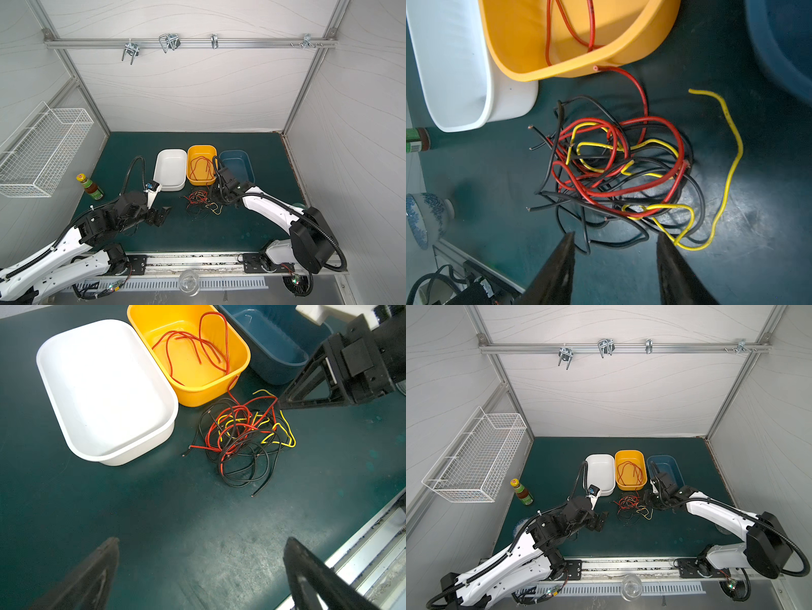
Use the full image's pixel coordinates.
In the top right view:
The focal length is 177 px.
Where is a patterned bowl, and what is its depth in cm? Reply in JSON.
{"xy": [425, 218], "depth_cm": 35.4}
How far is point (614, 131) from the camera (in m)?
0.14
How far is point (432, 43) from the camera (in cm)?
24.0
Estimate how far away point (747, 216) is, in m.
0.14
